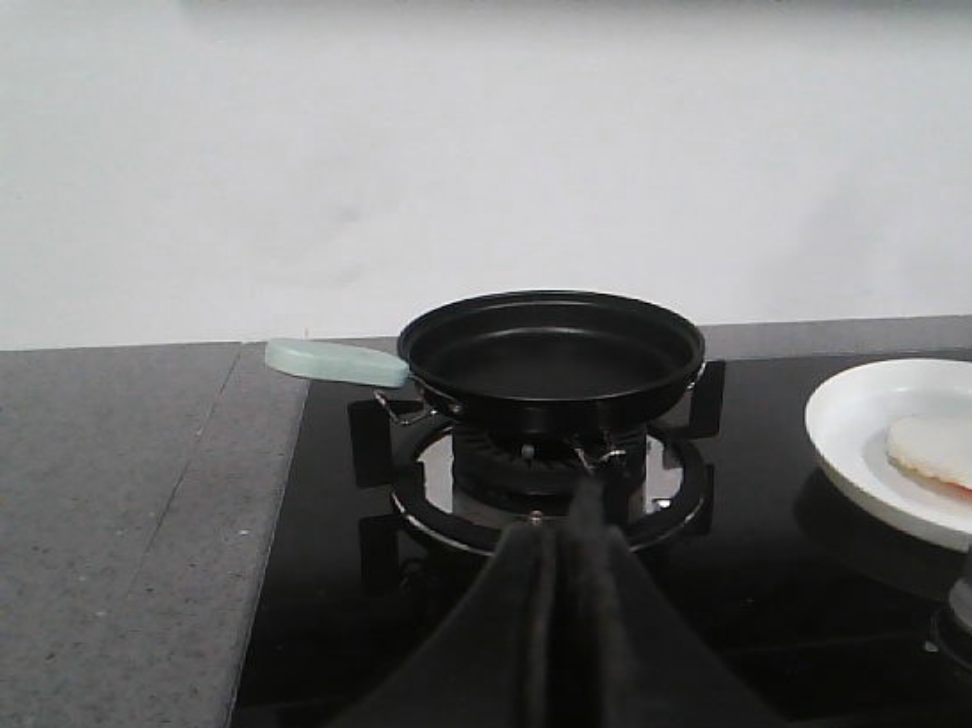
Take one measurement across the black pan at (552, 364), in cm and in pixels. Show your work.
Real size ≈ 20.9 cm
Opposite edges: (269, 364), (702, 364)
Size in pixels = 702 − 269 = 433 px
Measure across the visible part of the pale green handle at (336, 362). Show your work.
Real size ≈ 6.3 cm
Opposite edges: (266, 354), (408, 371)
Size in pixels = √((408 − 266)² + (371 − 354)²) = 143 px
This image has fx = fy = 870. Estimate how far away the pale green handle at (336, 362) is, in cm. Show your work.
Depth = focal length × real size ÷ size in pixels = 870 × 6.3 ÷ 143 = 38.3 cm
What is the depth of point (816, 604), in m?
0.404
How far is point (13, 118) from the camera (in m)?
0.612
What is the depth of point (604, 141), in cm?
70.0
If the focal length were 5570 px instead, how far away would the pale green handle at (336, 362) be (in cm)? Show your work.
Depth = focal length × real size ÷ size in pixels = 5570 × 6.3 ÷ 143 = 245.4 cm
